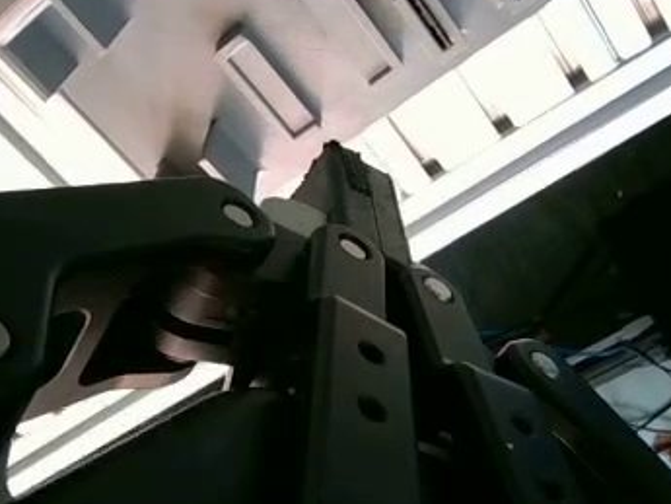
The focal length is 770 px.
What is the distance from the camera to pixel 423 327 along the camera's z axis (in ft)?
0.367

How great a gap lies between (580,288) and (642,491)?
53.24 inches

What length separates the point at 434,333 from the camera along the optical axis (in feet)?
0.362

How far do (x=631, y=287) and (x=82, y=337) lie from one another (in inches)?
48.64

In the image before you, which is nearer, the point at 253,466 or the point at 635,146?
the point at 253,466

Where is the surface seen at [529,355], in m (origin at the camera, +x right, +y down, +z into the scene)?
(0.030, 0.016, 0.120)

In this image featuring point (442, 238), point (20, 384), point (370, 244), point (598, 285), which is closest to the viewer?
point (20, 384)

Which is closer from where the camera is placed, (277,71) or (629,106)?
(277,71)

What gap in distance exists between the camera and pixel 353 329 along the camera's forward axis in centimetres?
9.9

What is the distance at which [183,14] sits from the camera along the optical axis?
0.340m

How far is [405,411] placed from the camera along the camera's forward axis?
0.090 m

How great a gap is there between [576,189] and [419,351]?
127.6cm

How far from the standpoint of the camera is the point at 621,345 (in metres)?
1.234

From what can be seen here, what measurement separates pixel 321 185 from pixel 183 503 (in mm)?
90

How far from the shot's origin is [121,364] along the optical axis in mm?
116

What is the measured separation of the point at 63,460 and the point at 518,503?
0.481 meters

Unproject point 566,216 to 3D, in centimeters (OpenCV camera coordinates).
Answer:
(39.6, -6.0, 134.5)

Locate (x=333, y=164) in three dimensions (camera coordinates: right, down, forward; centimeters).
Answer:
(-0.1, -1.8, 15.8)

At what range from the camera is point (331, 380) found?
0.289 feet

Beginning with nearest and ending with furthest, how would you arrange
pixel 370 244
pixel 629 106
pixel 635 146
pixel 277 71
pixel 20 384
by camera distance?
pixel 20 384
pixel 370 244
pixel 277 71
pixel 629 106
pixel 635 146

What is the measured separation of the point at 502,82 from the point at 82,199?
298 mm

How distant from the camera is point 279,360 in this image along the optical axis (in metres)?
0.105

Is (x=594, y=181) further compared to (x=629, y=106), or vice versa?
(x=594, y=181)
